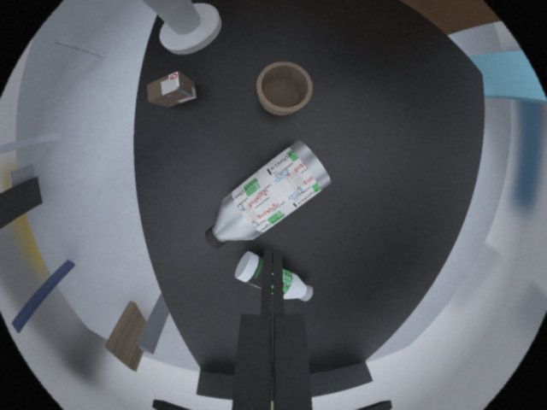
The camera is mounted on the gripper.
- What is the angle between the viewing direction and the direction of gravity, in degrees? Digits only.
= 21
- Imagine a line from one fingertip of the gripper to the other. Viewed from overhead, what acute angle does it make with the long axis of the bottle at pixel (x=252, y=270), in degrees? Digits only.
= 35
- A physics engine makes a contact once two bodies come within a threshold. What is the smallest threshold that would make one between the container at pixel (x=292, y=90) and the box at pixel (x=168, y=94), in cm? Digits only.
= 8.4
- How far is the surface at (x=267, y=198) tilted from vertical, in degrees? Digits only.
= 77
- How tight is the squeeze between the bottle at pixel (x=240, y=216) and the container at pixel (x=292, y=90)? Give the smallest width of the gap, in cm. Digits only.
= 3.3
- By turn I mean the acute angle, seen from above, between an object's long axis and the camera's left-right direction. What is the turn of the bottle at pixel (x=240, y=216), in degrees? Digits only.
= 38
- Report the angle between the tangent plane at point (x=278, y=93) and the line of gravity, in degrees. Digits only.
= 90
